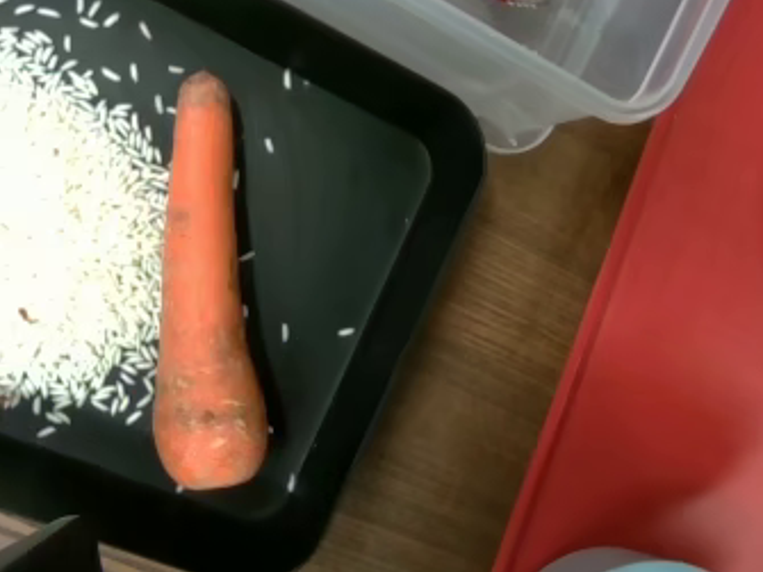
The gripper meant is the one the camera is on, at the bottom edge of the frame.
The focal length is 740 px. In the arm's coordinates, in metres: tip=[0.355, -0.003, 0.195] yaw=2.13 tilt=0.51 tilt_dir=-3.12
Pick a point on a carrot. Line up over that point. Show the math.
Carrot: pixel (208, 395)
Going straight down, the gripper lands at: (321, 367)
Error right in the image ≈ -0.040 m
Error up in the image ≈ -0.004 m
Image right, in the arm's axes = (cos(yaw), sin(yaw)) = (cos(2.13), sin(2.13)) = (-0.531, 0.848)
Image up, in the arm's axes = (-sin(yaw), cos(yaw)) = (-0.848, -0.531)
Move = error right × image right + error up × image up = -0.040 × (-0.531, 0.848) + (-0.004) × (-0.848, -0.531) = (0.025, -0.032) m
Target = tip + move = (0.355, -0.003) + (0.025, -0.032) = (0.380, -0.035) m
Length of the move = √(0.025² + (-0.032)²) = 0.041 m
Already lined up (within 0.02 m)? 0.041 ≥ 0.02, so no
